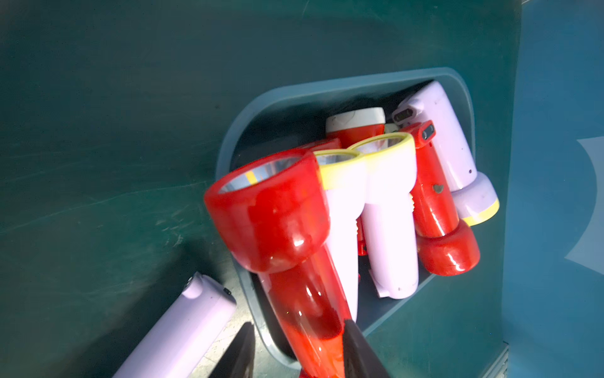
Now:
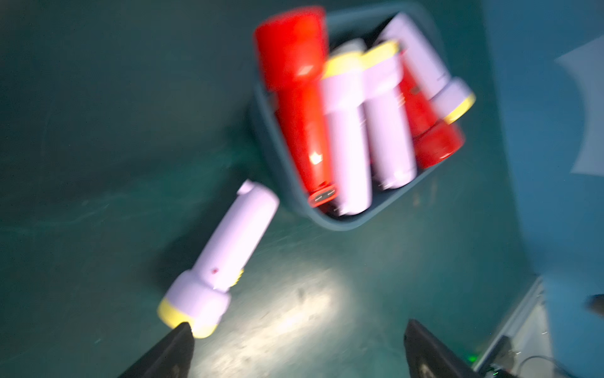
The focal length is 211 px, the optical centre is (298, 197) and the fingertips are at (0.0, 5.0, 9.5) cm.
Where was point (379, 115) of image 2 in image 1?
[384, 222]
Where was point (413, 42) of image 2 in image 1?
[443, 126]
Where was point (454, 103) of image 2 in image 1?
[481, 206]
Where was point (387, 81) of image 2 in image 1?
[401, 187]
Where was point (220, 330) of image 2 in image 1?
out of view
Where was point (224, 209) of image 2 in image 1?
[160, 311]
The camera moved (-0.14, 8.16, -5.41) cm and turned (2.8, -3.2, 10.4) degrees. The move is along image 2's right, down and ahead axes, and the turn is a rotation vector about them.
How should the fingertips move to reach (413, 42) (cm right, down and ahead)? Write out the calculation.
In image 1: (443, 126)
Lens distortion: small, but non-square pixels can throw off triangulation
Depth by eye: about 22.2 cm
Right of the camera: about 12.1 cm
Down from the camera: about -15.3 cm
From the fingertips = (right, down, depth) - fingertips = (12.1, -15.3, 22.2) - (0.0, 5.0, 9.5) = (12.1, -20.3, 12.7) cm
Between the fingers? no
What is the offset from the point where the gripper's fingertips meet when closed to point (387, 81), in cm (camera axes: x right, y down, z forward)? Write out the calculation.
In image 1: (401, 187)
Lens distortion: small, but non-square pixels can throw off triangulation
Depth by eye: about 19.5 cm
Right of the camera: about 8.2 cm
Down from the camera: about -10.1 cm
From the fingertips = (right, down, depth) - fingertips = (8.2, -10.1, 19.5) - (0.0, 5.0, 9.5) = (8.2, -15.1, 10.0) cm
Between the fingers? no
